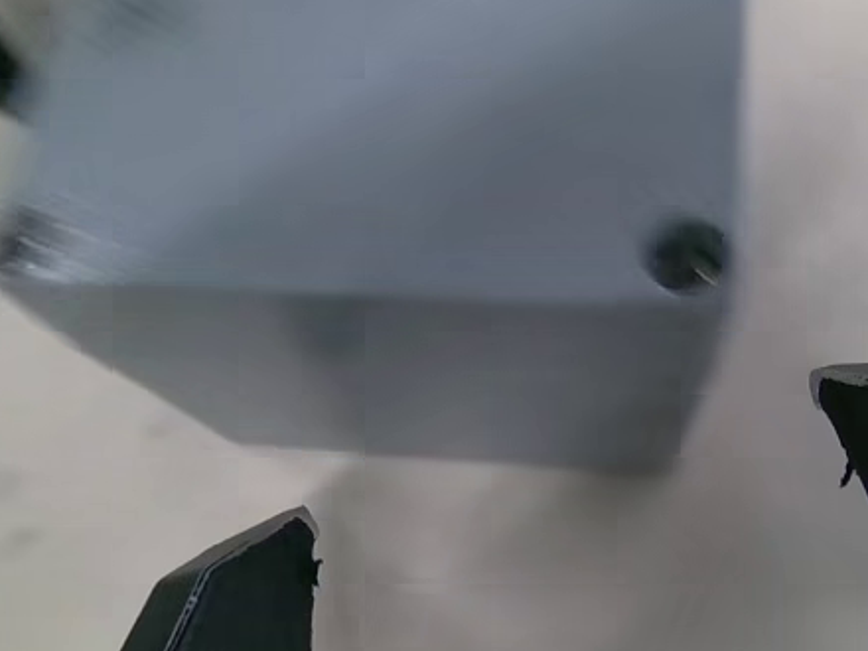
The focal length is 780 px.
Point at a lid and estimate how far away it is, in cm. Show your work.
Location: (393, 121)
Edge pixels: (6, 194), (736, 215)
Span in pixels = sqrt((736 - 6)^2 + (215 - 194)^2) = 730 px
True span ≈ 7.5 cm
Distance from the camera = focal length * true span / span in pixels = 780 * 7.5 / 730 = 8.0 cm
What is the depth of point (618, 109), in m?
0.076
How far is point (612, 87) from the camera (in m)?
0.076
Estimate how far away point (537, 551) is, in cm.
11.2
